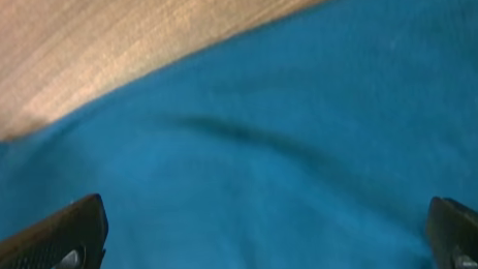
If the end effector travels 10 centimetres straight along where it's pointed, does it stop short of the blue cloth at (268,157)? Return a boolean.
Answer: true
How big is the sideways gap from the hand to the blue cloth, and which way (centimetres)? Tell me briefly.
Answer: Around 0.4 centimetres to the left.
